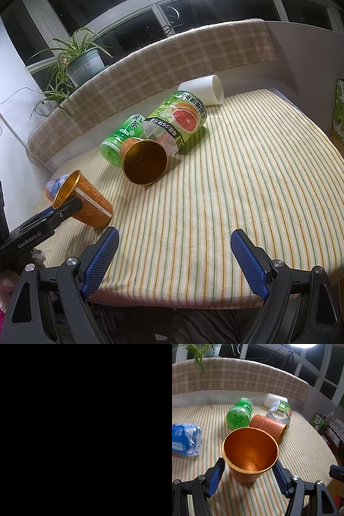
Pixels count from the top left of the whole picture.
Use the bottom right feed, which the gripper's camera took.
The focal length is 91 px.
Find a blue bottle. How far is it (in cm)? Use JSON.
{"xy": [177, 438], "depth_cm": 12.4}
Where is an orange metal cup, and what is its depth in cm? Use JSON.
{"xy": [249, 455], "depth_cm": 15.8}
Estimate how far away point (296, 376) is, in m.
1.030
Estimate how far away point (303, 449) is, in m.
0.256
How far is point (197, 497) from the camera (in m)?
0.049
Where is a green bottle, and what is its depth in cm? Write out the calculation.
Location: (239, 413)
Edge pixels: (229, 409), (251, 418)
Apparent size = sqrt((251 - 229)**2 + (418 - 409)**2) = 24 px
Physical size ~ 6.0 cm
Depth = focal length * physical size / apparent size = 91 * 6.0 / 24 = 22.8 cm
